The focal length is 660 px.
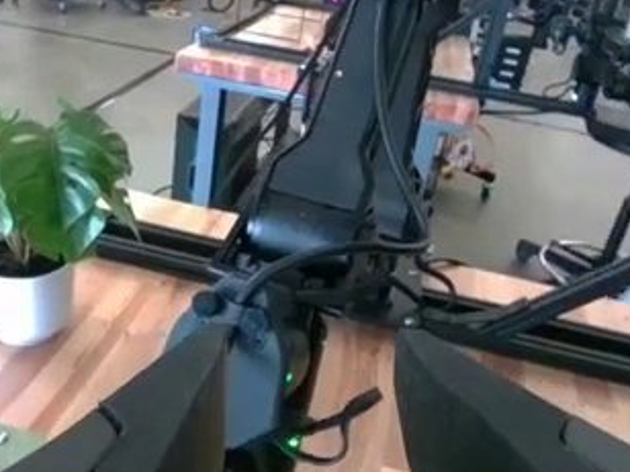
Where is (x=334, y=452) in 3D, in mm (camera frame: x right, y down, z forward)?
(15, 181, 551)

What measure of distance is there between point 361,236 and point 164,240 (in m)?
0.476

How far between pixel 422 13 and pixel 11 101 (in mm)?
3780

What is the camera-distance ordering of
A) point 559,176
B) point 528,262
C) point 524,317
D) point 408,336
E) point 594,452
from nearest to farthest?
point 594,452 → point 408,336 → point 524,317 → point 528,262 → point 559,176

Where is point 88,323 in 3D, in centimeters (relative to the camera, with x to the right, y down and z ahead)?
(-22.8, 8.8, 64.6)

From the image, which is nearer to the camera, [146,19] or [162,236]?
[162,236]

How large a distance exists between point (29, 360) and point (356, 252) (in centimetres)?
37.9

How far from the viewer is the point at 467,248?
275.3 centimetres

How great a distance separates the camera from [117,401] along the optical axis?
75 mm

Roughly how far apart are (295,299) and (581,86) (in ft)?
4.996

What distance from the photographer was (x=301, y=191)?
0.379 m

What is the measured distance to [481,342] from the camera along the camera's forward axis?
0.715 meters

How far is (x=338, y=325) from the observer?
716 mm

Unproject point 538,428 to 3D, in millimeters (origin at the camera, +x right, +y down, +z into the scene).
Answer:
(24, 21, 73)

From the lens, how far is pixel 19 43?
463.7cm

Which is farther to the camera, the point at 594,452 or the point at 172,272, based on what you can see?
the point at 172,272

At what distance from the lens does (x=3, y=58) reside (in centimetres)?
430.9

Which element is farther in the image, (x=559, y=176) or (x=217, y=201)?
(x=559, y=176)

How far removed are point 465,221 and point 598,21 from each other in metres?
1.486

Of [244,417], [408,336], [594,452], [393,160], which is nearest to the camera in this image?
[594,452]

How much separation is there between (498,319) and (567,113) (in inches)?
45.47

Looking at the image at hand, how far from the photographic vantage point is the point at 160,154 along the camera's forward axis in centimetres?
322.4

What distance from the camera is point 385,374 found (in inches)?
25.78
